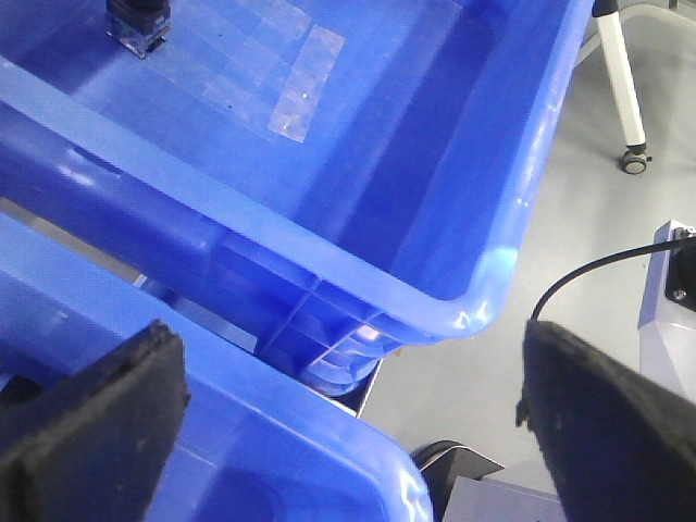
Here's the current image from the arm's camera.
**Distance of the blue crate at pixel (x=315, y=169) from the lens?**
In this image, the depth of the blue crate at pixel (x=315, y=169) is roughly 40.9 cm.

**How far is the blue crate at pixel (x=315, y=169) laterally from where the fingertips are?**
With respect to the gripper tips, the lateral displacement of the blue crate at pixel (x=315, y=169) is 2.1 cm left.

